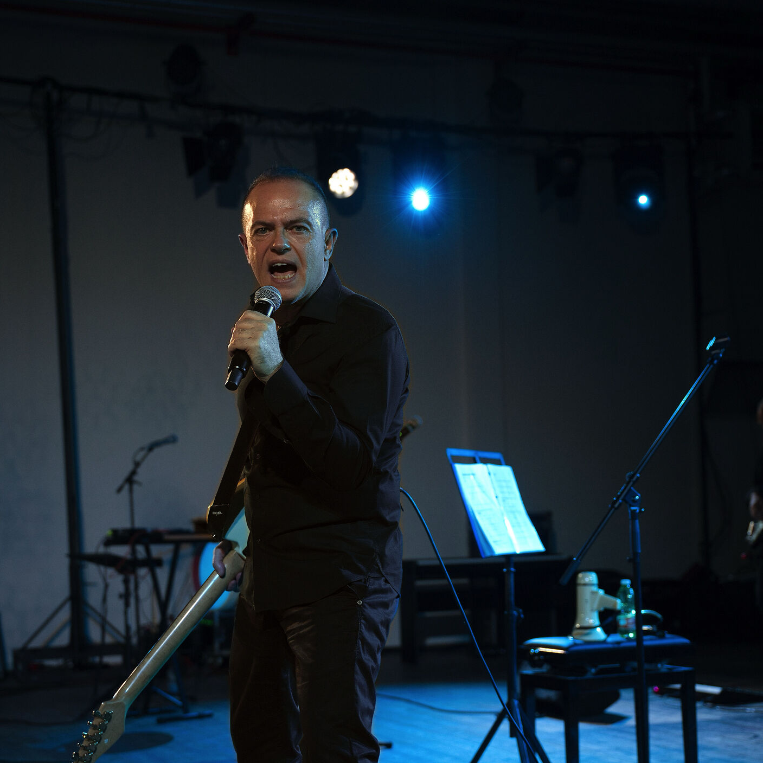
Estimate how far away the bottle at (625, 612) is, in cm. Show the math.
Opposite edges: (624, 578), (626, 636)
Actual size ≈ 20.2 cm
Apparent size = √((626 - 624)² + (636 - 578)²) = 58 px
Focal length ≈ 1480 px
Depth = focal length × actual size / apparent size = 1480 × 20.2 / 58 = 515.4 cm
